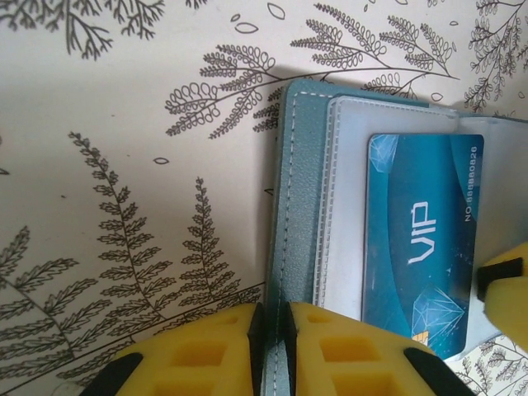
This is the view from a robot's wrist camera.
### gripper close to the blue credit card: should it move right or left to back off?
Left.

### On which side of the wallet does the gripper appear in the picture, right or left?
Left.

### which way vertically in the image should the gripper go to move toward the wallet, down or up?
Up.

